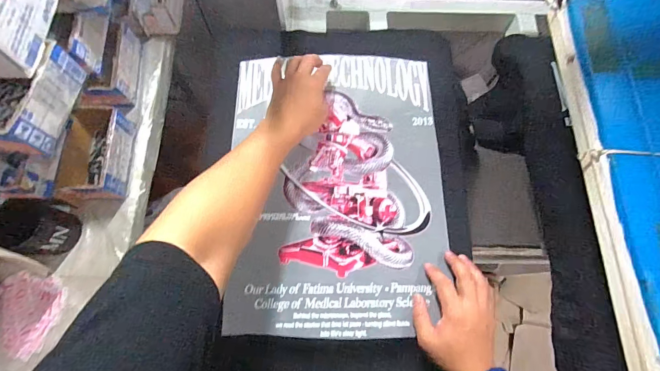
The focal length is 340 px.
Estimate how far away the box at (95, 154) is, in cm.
62.8
